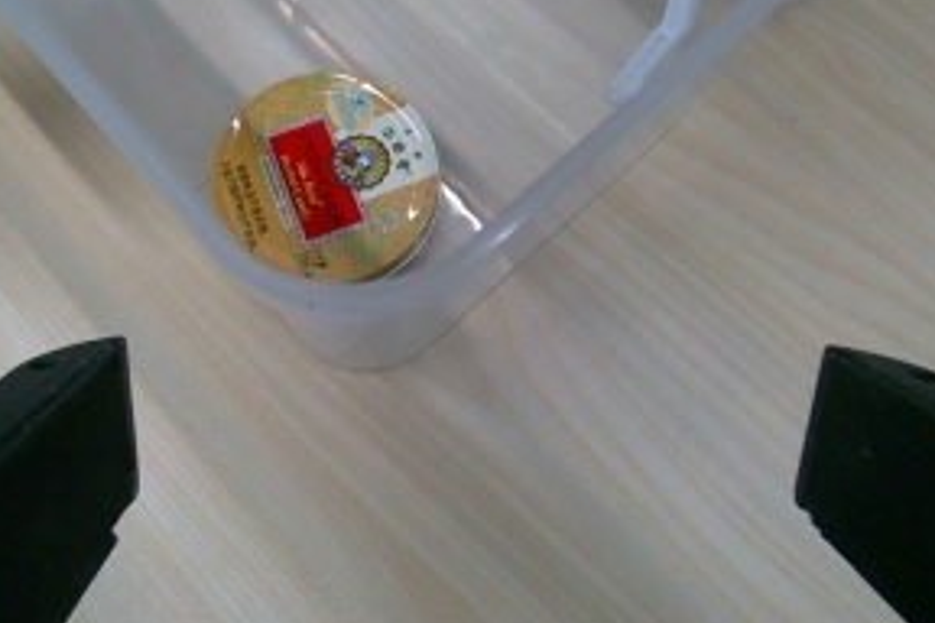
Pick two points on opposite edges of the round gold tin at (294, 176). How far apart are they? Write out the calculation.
True size ≈ 6.8 cm
Endpoints: (215, 176), (439, 176)
Size in pixels = 439 − 215 = 224 px
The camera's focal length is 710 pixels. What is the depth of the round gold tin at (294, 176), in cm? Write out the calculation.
Distance = focal length × true size / size in pixels = 710 × 6.8 / 224 = 21.6 cm
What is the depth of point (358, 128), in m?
0.22
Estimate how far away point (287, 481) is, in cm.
21.8
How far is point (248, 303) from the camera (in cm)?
23.1
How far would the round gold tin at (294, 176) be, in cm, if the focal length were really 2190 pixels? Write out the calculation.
Distance = focal length × true size / size in pixels = 2190 × 6.8 / 224 = 66.5 cm
